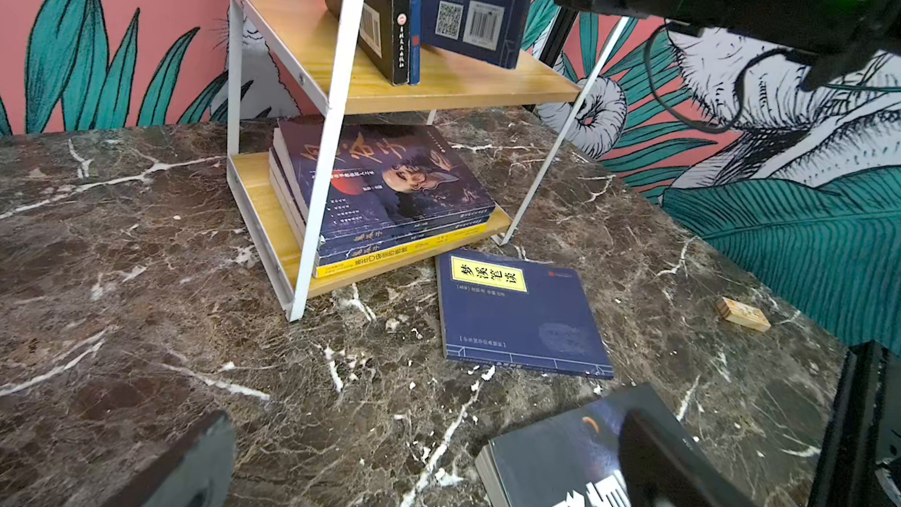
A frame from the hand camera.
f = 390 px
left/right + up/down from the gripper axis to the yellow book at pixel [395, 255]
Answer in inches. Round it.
The gripper should go 1in left and 5in down.
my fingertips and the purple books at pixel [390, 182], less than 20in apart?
yes
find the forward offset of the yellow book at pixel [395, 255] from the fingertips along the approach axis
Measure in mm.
Estimated 276mm.
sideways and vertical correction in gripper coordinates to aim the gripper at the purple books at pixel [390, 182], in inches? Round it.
You'd move 1in left and 3in down.
